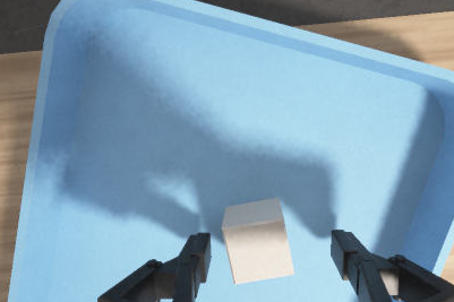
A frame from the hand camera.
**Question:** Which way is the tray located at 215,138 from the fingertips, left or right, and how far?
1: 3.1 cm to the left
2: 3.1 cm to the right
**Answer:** 1: 3.1 cm to the left

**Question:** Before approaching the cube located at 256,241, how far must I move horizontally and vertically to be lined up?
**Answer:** 0.9 cm to the left, 1.2 cm up

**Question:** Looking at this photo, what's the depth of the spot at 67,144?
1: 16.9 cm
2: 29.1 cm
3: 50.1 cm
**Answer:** 1: 16.9 cm

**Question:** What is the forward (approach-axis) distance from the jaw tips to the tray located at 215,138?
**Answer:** 1.1 cm

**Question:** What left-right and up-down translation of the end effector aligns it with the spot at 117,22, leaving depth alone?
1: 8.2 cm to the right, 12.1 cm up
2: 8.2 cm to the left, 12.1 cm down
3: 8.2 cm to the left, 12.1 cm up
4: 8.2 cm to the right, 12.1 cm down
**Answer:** 3: 8.2 cm to the left, 12.1 cm up

